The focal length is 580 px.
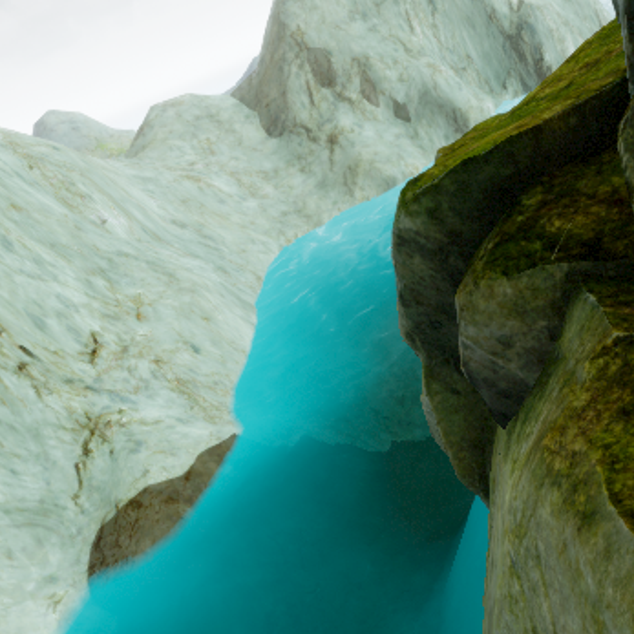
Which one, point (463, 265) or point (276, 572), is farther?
point (276, 572)

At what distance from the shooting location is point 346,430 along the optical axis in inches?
777

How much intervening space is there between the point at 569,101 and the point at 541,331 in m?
3.02

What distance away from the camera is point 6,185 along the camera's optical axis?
65.6ft

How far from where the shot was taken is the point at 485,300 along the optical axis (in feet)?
19.7

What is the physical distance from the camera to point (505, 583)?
15.4ft

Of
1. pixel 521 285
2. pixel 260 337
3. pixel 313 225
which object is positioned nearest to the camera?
pixel 521 285

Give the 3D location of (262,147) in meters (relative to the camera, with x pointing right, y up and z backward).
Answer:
(-2.77, 9.59, -34.67)

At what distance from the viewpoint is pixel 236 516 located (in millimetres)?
15114

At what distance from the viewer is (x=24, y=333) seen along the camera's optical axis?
1681 centimetres

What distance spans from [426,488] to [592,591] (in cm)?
1630

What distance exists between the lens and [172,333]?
19.5m

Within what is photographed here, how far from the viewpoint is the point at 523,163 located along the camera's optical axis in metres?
6.69

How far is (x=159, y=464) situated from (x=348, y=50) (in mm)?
27273

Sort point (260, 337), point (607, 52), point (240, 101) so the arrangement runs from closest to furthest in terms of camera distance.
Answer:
point (607, 52) → point (260, 337) → point (240, 101)

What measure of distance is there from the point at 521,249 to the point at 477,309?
780 mm

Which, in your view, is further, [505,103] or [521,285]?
[505,103]

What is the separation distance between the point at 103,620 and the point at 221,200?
69.0ft

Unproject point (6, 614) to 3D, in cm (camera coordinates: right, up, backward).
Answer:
(-630, -624, -1330)

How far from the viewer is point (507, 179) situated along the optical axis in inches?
267

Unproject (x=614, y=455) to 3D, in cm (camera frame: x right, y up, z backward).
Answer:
(180, -84, -323)

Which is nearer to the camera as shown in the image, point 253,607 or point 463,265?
point 463,265
